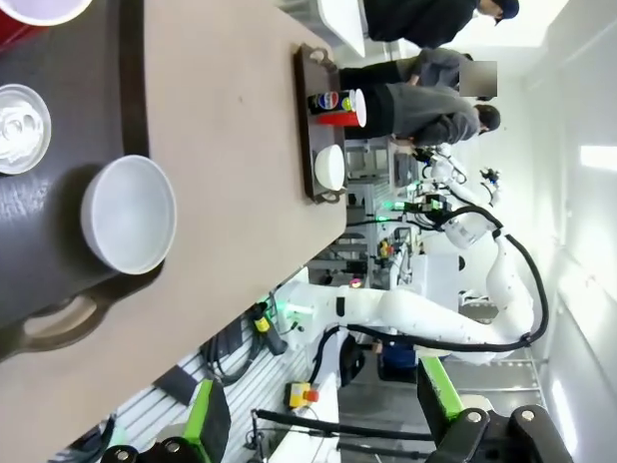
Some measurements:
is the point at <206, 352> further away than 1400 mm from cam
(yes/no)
no
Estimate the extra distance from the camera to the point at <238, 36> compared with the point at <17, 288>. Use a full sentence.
The point at <238, 36> sits deeper in the scene than the point at <17, 288>, by 309 mm.
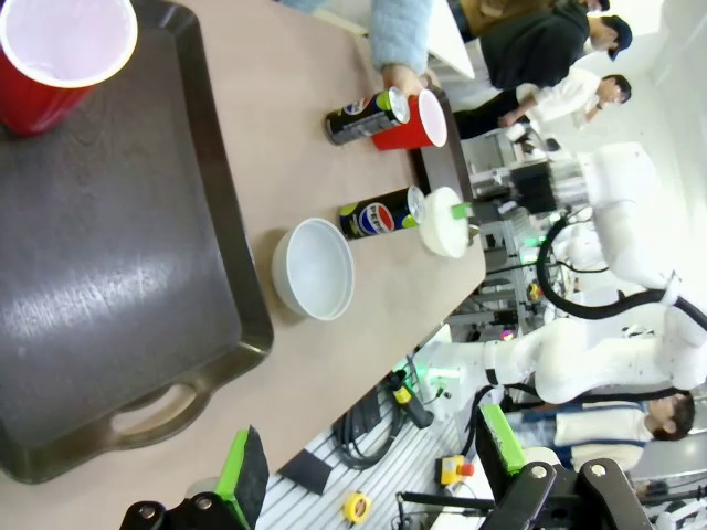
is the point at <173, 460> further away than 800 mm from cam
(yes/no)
no
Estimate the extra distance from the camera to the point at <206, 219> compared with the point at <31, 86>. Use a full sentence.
The point at <206, 219> sits deeper in the scene than the point at <31, 86>, by 221 mm.
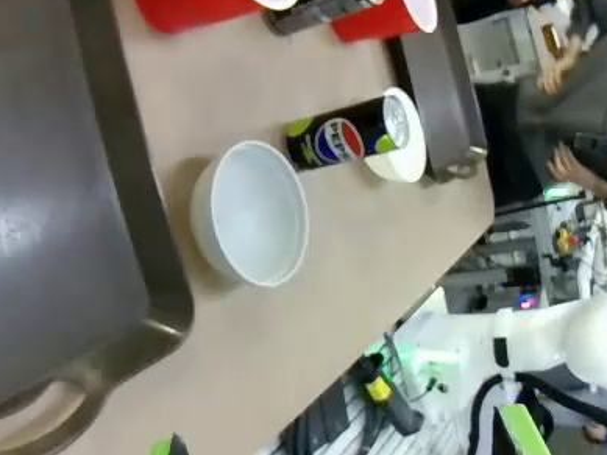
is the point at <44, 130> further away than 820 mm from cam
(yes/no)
no
